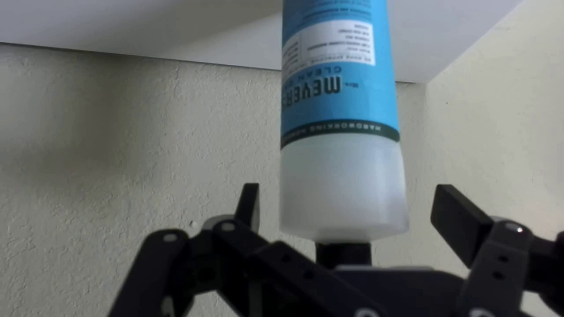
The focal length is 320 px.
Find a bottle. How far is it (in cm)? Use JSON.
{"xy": [343, 201], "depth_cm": 13.9}
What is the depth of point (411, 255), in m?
0.321
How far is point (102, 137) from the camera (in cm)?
30.8
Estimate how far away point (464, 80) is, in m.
0.387
